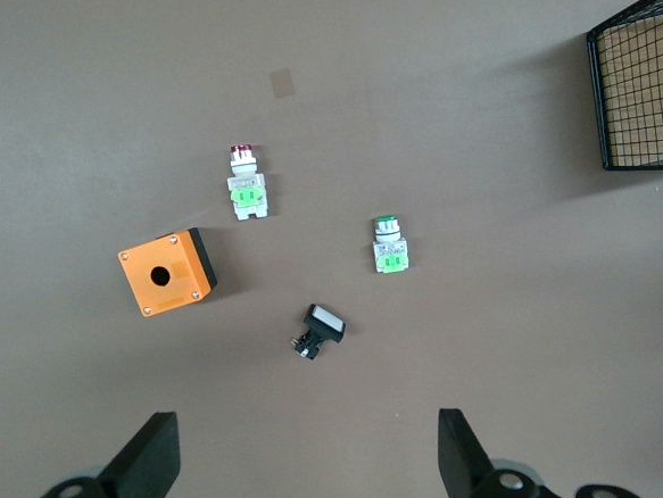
Point [523, 61] is how far from the camera? Roughly is fine. Write numbers in words. fifty centimetres
How far does the camera sit from point [314, 456]? Roughly is fine. Write numbers in words. fifty-nine centimetres
Please report the distance between the lens and point [176, 357]. Roughly is fine. Write numbers in words. fifty-seven centimetres
